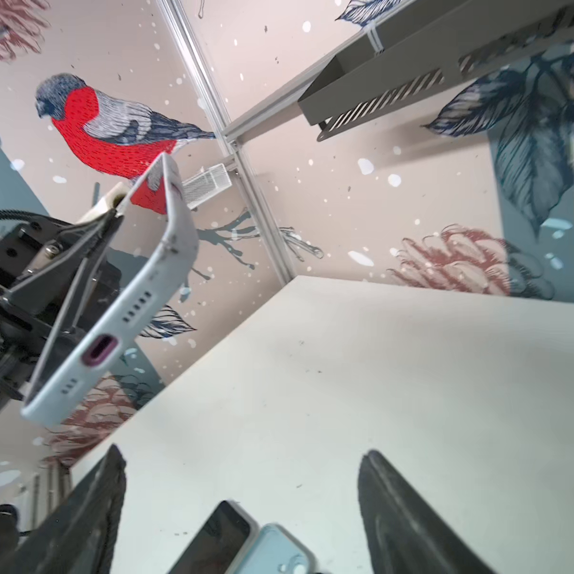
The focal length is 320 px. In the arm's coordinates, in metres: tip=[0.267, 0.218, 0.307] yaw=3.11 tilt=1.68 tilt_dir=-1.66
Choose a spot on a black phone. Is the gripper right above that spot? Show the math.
Black phone: pixel (213, 548)
Spot straight below the gripper: below the image
Offset right in the image ≈ -0.166 m
Offset up in the image ≈ 0.189 m
Image right, in the arm's axes = (cos(yaw), sin(yaw)) = (cos(3.11), sin(3.11)) = (-1.000, 0.032)
Image up, in the arm's axes = (-sin(yaw), cos(yaw)) = (-0.032, -1.000)
Move = offset right × image right + offset up × image up = -0.166 × (-1.000, 0.032) + 0.189 × (-0.032, -1.000) = (0.160, -0.194) m
Target = tip + move = (0.267, 0.218) + (0.160, -0.194) = (0.427, 0.024) m
Length of the move = √(0.160² + (-0.194)²) = 0.251 m
Lined up (within 0.02 m)? 0.251 ≥ 0.02, so no
